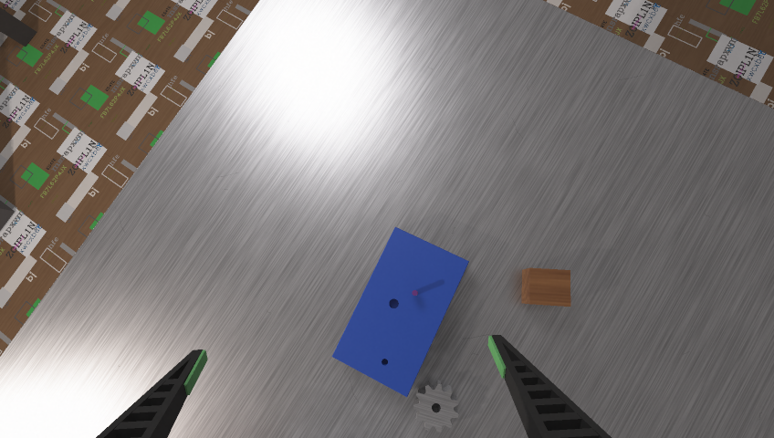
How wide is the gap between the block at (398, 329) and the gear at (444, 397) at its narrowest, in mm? 6
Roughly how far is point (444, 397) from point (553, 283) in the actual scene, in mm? 130
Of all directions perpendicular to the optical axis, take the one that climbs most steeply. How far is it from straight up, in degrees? 78
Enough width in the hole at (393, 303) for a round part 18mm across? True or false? false
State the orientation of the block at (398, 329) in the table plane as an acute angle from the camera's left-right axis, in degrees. 64
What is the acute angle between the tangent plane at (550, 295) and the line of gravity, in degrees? 90
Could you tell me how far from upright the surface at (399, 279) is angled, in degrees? 90
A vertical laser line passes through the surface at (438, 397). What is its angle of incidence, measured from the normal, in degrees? 0
